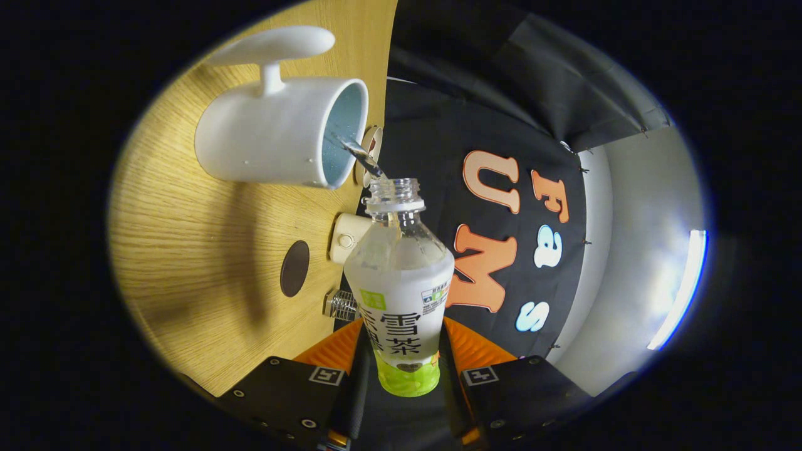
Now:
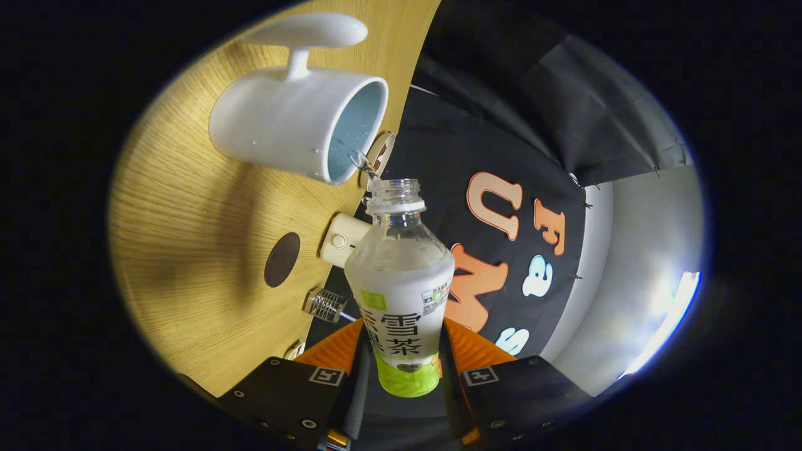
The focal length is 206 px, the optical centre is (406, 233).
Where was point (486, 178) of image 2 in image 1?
[479, 156]
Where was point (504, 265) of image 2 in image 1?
[511, 240]
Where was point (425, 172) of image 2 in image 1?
[418, 158]
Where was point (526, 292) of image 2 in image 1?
[539, 263]
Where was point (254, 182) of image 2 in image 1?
[252, 199]
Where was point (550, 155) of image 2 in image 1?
[538, 126]
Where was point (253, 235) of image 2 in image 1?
[262, 250]
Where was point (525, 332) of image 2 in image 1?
[545, 305]
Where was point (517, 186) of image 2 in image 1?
[512, 160]
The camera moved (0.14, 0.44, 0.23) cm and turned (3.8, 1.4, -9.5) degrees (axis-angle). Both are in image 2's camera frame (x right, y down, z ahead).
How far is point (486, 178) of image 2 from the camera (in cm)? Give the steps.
In image 1: (479, 156)
Lens distortion: too large to triangulate
Estimated depth ≈ 83.3 cm
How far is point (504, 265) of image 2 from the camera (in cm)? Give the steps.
In image 1: (511, 240)
Lens distortion: too large to triangulate
Estimated depth ≈ 79.6 cm
